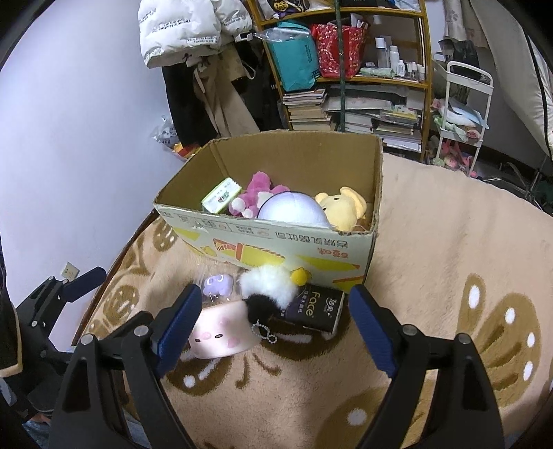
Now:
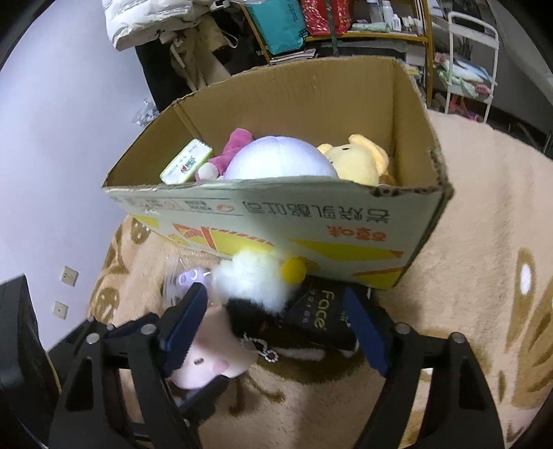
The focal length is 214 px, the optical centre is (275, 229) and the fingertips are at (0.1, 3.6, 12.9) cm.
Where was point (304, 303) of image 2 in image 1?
[300, 299]
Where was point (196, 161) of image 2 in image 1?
[229, 195]
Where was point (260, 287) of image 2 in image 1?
[278, 289]
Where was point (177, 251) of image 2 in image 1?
[203, 260]
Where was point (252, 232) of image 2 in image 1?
[273, 249]
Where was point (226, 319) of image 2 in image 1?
[244, 309]
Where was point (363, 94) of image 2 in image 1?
[354, 158]
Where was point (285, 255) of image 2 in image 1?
[291, 266]
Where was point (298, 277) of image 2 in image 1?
[301, 282]
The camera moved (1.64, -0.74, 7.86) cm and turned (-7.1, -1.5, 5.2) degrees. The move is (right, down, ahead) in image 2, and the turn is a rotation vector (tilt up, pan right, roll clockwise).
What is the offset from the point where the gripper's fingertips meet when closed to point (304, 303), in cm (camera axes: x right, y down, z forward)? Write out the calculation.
Same point in image 1: (300, 299)
Lens distortion: small
With the camera's turn undone = (300, 299) rotated by (7.1, 1.5, -5.2) degrees = (310, 268)
Disparity in y = 268 − 303 = -35 px
Pixels from centre = 268 − 229 = 39 px
Depth = (focal length × move down − pixels from centre × move ahead) / disparity = (214 × (-0.74) − 39 × 7.86) / (-35) = (-158.36 − 306.54) / (-35) = -464.9 / (-35) = 13.3 cm
Right of the camera ≈ 1.9 cm
Down from the camera ≈ 4.8 cm
From the fingertips = (right, down, depth) − fingertips = (1.9, 4.8, 13.3) − (0.1, 3.6, 12.9) = (1.8, 1.2, 0.4) cm
Between the fingers? maybe
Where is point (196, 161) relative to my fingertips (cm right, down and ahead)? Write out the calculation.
Same point in image 1: (229, 195)
Lens distortion: too large to triangulate
Depth ≈ 18.1 cm
Right of the camera ≈ -7.3 cm
Down from the camera ≈ -6.3 cm
From the fingertips = (right, down, depth) − fingertips = (-7.3, -6.3, 18.1) − (0.1, 3.6, 12.9) = (-7.4, -9.9, 5.2) cm
Between the fingers? no
